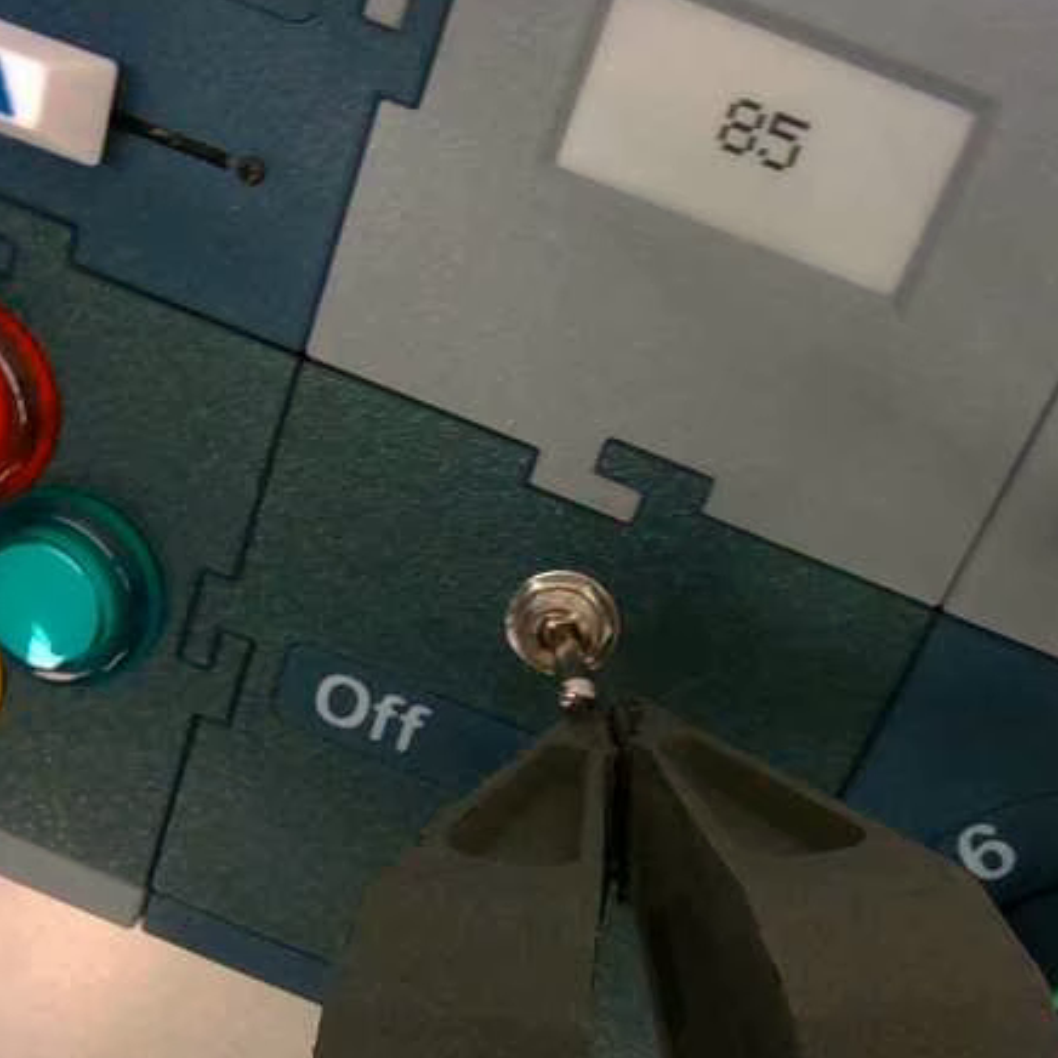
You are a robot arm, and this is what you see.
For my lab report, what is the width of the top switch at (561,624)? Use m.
0.018 m
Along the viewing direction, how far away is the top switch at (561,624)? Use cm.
15.5 cm
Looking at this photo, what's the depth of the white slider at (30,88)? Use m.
0.130 m
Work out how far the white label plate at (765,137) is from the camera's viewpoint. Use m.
0.135 m
